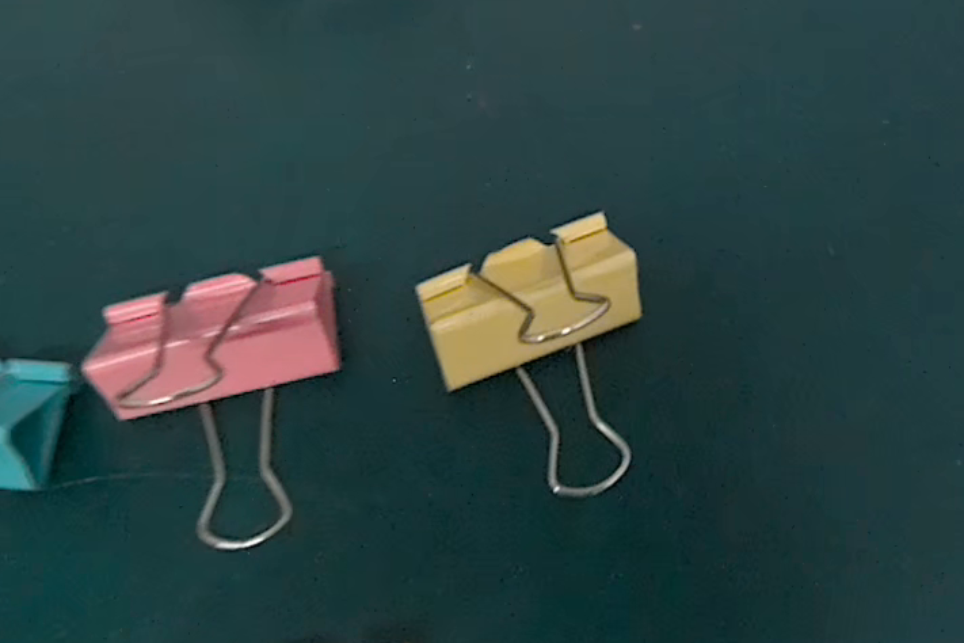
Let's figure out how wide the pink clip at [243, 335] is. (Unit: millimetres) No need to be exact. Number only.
29
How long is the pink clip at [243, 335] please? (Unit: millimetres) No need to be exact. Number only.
57
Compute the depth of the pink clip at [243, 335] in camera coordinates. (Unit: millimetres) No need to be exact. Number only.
215
